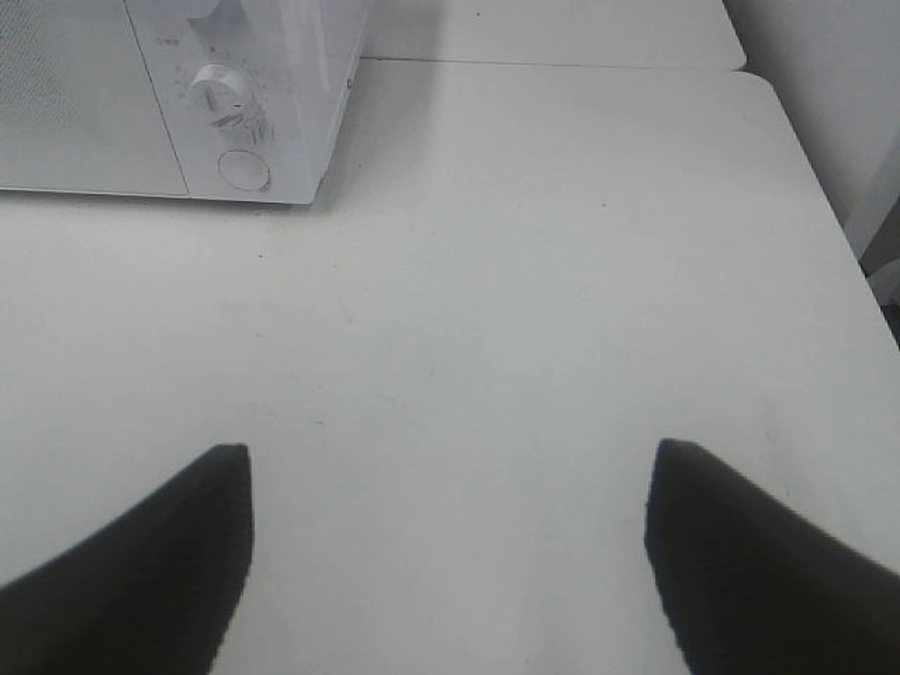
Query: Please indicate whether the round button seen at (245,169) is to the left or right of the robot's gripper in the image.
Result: Left
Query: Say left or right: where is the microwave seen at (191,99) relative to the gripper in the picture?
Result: Left
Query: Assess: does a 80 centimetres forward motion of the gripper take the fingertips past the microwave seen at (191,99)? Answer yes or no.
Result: Yes
